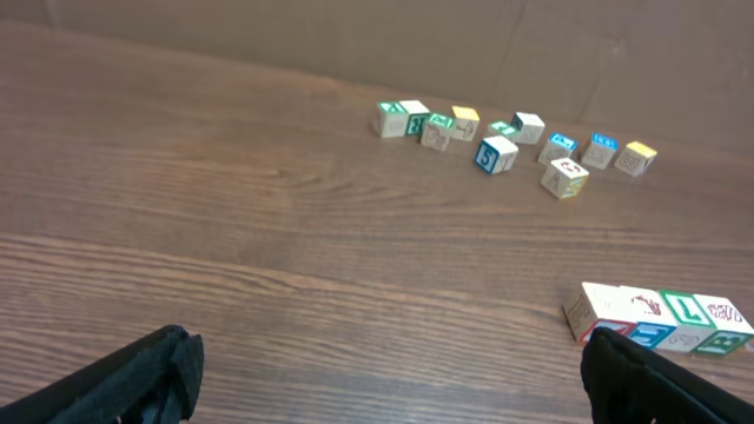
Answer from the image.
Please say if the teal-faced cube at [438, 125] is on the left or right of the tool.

Right.

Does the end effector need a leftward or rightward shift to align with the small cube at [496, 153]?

Right.

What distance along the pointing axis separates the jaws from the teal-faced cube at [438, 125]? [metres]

0.364 m.

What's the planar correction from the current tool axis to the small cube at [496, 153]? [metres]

Right by 0.127 m and down by 0.052 m.

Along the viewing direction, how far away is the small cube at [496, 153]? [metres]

0.413 m.

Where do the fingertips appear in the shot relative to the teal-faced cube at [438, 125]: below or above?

Below.

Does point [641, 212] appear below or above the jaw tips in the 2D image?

Above.

